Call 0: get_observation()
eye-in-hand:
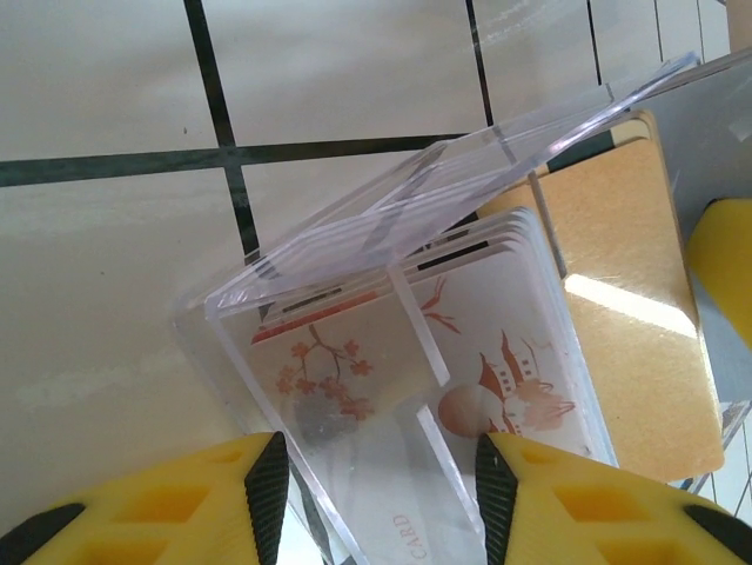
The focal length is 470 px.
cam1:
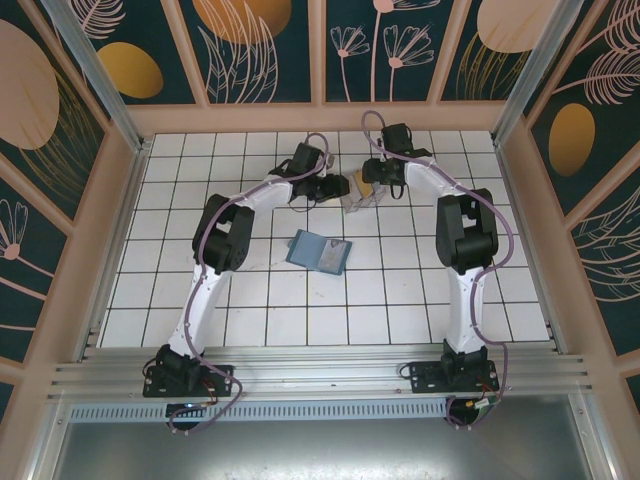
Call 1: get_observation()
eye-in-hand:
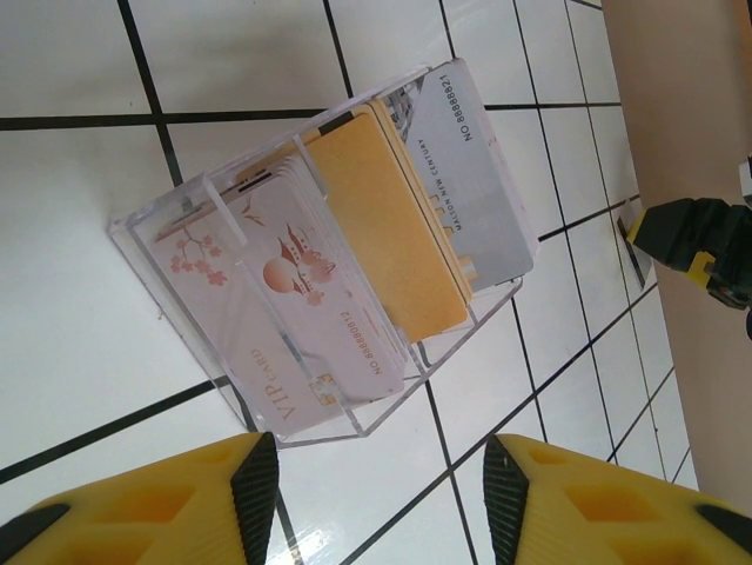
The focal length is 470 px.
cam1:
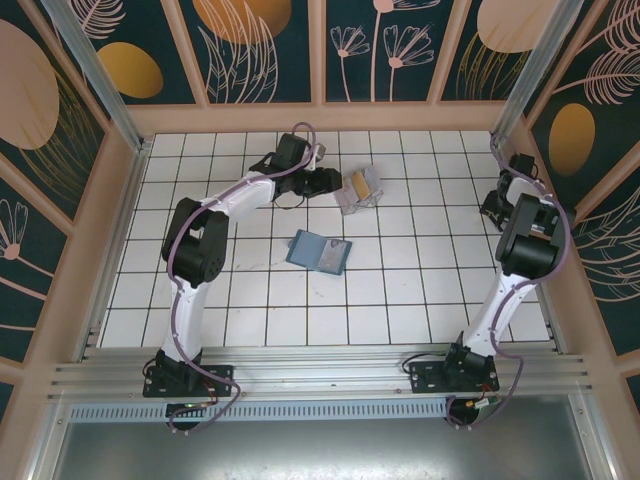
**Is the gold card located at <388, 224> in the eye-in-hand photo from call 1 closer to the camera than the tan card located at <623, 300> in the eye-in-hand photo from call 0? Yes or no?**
No.

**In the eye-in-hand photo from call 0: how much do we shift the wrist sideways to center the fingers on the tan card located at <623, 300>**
4.9 centimetres right.

